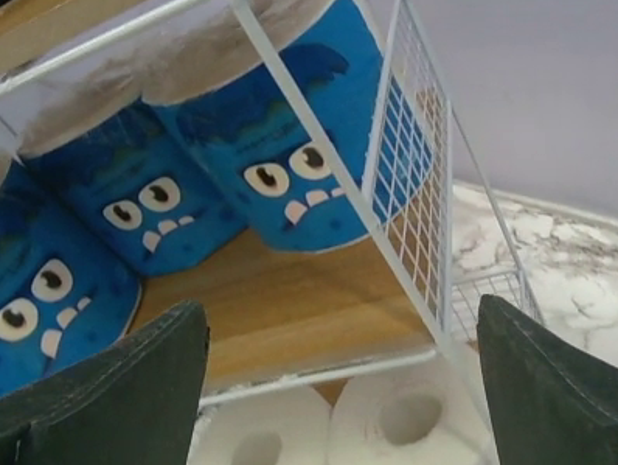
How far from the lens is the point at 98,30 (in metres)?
0.17

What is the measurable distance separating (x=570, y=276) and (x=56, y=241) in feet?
1.38

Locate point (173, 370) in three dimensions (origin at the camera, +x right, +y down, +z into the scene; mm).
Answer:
(-27, 27, 123)

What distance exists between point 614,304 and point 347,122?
34.4 cm

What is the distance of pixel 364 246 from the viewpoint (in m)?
0.29

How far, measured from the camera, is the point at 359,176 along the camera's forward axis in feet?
0.90

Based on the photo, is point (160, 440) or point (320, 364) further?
point (320, 364)

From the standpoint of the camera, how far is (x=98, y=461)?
0.09 meters

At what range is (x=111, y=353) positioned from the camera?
10.9 cm

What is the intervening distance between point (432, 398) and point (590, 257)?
25.9 cm

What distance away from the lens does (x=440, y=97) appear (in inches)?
14.17

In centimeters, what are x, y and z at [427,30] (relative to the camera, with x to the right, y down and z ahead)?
(11.3, -19.2, 57.1)

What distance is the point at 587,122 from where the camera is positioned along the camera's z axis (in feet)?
1.64

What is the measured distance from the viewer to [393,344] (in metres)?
0.24

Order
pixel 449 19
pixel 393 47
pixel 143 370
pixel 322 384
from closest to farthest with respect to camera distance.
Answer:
pixel 143 370, pixel 393 47, pixel 322 384, pixel 449 19

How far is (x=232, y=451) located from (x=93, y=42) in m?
0.32

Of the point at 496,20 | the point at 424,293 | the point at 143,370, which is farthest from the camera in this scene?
the point at 496,20

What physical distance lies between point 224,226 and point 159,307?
0.191 feet

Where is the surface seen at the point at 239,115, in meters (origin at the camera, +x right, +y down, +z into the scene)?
(-0.028, -0.048, 0.257)

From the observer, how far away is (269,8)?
277mm

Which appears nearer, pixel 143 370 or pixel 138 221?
pixel 143 370

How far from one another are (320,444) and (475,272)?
0.28 m

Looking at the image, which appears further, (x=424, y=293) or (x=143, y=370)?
(x=424, y=293)
